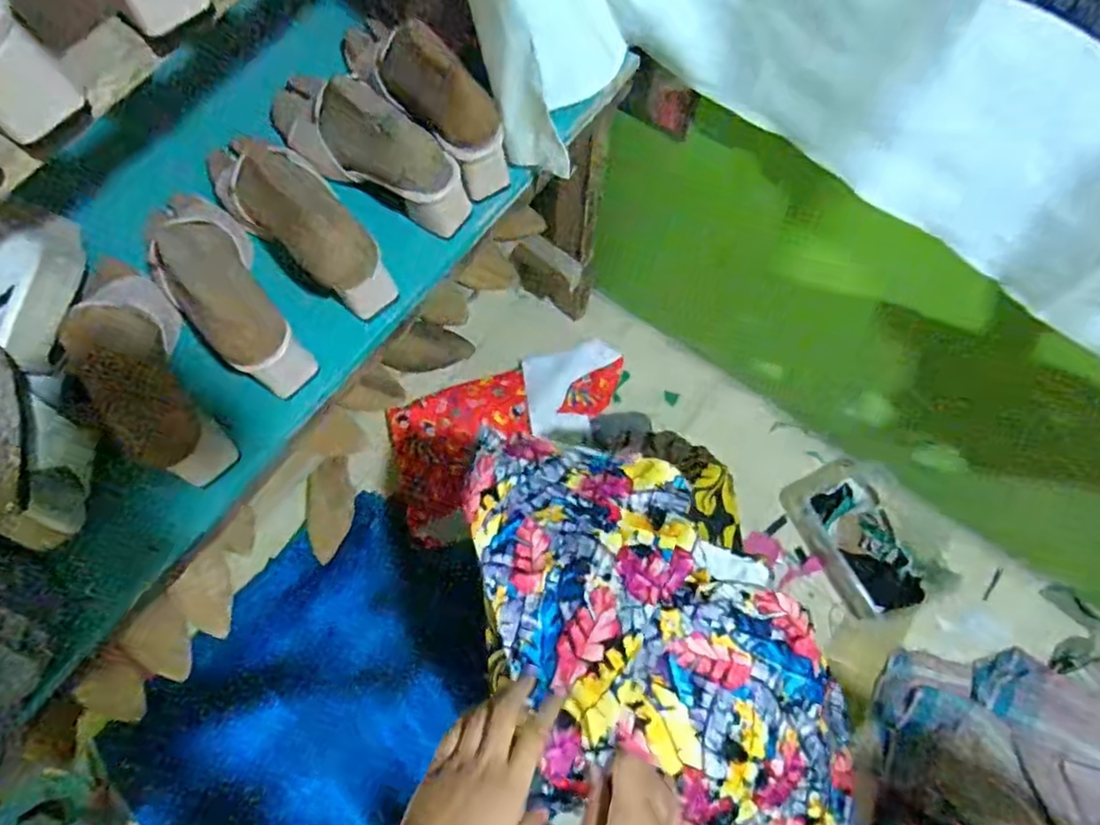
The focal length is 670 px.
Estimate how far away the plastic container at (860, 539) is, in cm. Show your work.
Endpoints: (812, 471), (892, 612)
Real size ≈ 27.1 cm
Apparent size = √((892 - 812)² + (612 - 471)²) = 162 px
Depth = focal length × real size / apparent size = 670 × 27.1 / 162 = 112.1 cm
